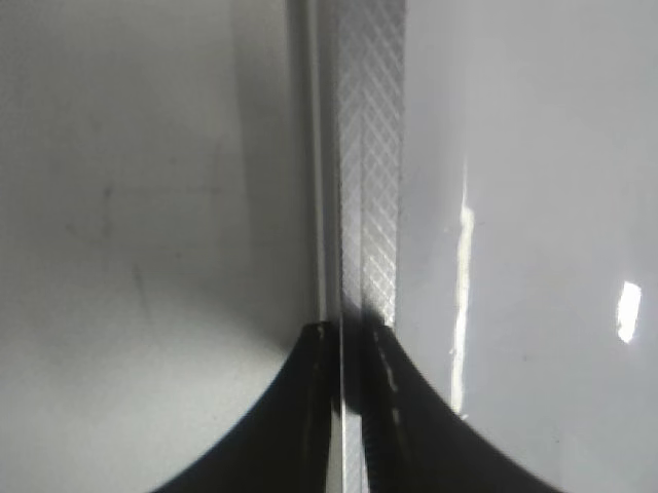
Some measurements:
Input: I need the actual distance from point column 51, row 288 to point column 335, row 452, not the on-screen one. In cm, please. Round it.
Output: ~8 cm
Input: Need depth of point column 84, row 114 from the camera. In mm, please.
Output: ~99 mm
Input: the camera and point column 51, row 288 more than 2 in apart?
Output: yep
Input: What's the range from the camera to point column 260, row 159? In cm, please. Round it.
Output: ~11 cm
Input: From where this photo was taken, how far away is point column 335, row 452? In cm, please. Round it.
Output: ~13 cm
